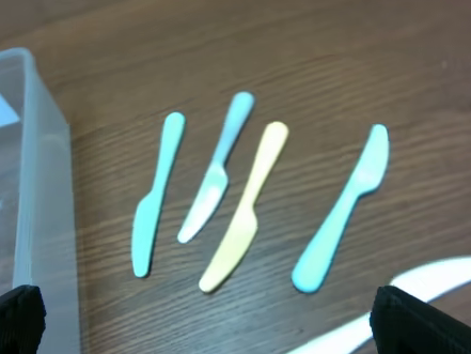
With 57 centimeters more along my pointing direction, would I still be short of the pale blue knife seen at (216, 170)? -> No
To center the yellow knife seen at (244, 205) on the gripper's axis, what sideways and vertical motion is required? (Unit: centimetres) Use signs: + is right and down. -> [3.6, 7.8]
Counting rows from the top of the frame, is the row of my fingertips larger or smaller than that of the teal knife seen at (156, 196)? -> Larger
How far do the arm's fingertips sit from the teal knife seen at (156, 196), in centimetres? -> 23.7
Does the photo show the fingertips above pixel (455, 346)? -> Yes
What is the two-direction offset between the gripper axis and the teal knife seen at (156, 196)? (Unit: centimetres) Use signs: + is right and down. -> [-4.4, 8.0]
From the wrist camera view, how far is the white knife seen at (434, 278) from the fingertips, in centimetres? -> 23.1
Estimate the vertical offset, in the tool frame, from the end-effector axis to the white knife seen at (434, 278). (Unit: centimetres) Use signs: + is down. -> 9.8
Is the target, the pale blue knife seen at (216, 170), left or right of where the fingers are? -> right
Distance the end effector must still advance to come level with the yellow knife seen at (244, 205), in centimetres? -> 19.7
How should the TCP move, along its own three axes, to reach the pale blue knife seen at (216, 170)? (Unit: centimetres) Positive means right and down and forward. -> [1.2, 5.9, 23.0]
